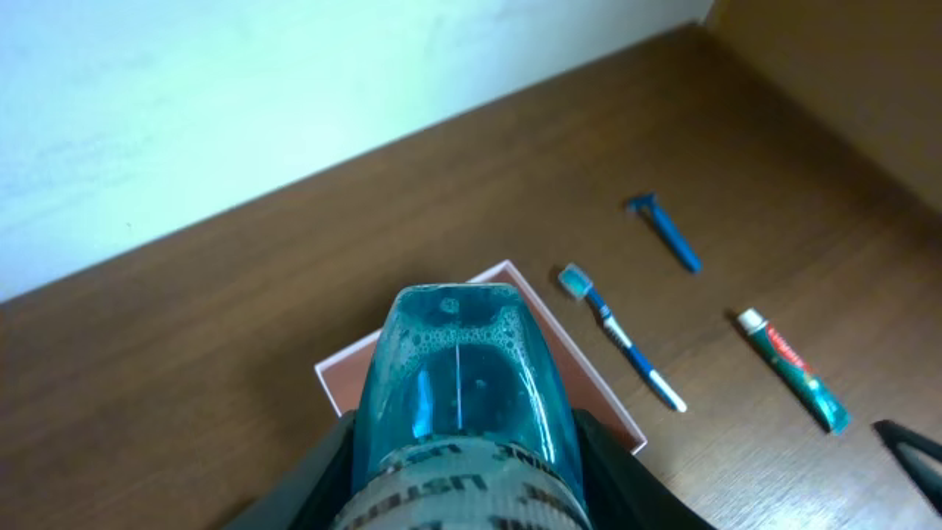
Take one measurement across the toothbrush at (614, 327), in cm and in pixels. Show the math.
True size ≈ 18.8 cm
Opposite edges: (565, 270), (686, 409)
Size in pixels = √((686 − 565)² + (409 − 270)²) = 184 px
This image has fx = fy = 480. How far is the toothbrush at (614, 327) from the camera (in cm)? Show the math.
Depth = focal length × true size ÷ size in pixels = 480 × 18.8 ÷ 184 = 49.0 cm
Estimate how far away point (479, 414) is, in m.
0.08
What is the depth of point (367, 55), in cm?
49.3
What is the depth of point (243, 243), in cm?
52.3
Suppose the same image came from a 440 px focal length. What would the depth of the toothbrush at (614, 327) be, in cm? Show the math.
Depth = focal length × true size ÷ size in pixels = 440 × 18.8 ÷ 184 = 45.0 cm
